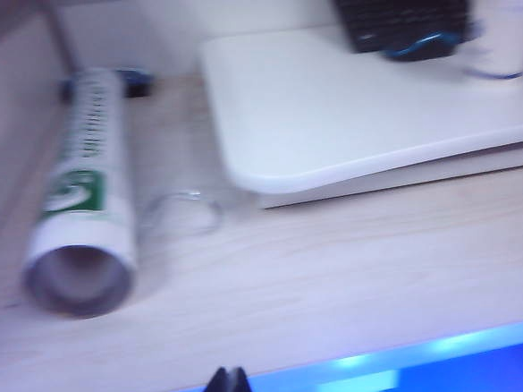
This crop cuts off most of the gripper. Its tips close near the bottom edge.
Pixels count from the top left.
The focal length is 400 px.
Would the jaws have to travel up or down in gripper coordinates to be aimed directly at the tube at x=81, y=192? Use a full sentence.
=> In the gripper's own frame, the vertical direction toward the tube at x=81, y=192 is down.
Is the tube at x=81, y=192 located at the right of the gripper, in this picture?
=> No.
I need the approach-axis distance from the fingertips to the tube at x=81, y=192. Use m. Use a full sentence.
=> In the gripper's forward direction, the gap from the tips to the tube at x=81, y=192 measures 0.208 meters.
